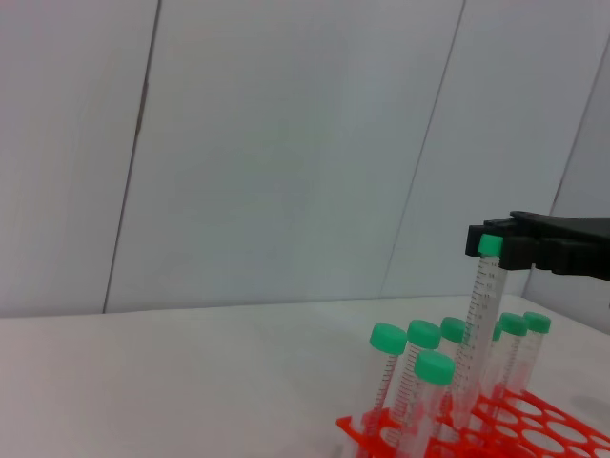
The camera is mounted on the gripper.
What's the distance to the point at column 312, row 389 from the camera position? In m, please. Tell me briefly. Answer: I'd say 0.505m.
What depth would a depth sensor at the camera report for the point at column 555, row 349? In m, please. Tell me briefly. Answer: Roughly 0.791m from the viewpoint.
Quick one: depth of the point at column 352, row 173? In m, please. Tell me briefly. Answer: Around 0.691m.
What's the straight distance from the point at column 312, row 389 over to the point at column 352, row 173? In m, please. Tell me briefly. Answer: roughly 0.283m
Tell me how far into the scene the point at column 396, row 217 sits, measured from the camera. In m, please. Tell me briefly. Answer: Close to 0.769m.
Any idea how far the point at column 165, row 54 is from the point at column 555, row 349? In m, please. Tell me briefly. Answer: Straight line: 0.626m.
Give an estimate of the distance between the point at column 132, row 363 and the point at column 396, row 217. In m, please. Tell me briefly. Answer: About 0.416m.
